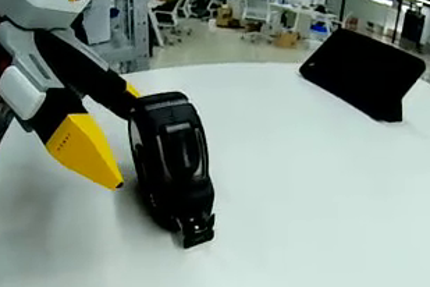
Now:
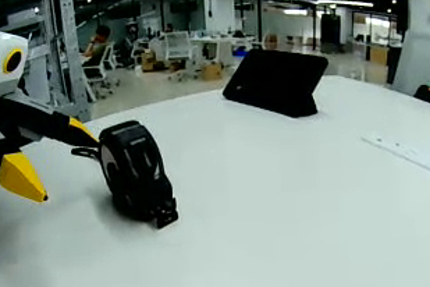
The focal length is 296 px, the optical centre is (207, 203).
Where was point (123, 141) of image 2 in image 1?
[157, 123]
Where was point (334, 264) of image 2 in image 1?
out of view
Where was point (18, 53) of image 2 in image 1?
moved
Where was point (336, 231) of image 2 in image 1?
out of view
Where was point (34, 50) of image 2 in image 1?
out of view
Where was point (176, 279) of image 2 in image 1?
out of view
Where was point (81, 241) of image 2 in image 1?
[85, 239]
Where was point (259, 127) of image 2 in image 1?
[335, 124]
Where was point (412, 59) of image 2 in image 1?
out of view
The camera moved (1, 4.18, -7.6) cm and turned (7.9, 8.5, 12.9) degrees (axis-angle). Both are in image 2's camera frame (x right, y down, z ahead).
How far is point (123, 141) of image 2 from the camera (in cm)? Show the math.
Match in image 1: (157, 123)
Lens distortion: too large to triangulate
Depth by eye ~ 26.7 cm
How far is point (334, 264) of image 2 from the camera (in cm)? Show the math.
Match in image 1: out of view, so can't triangulate
Depth by eye ~ 22.4 cm
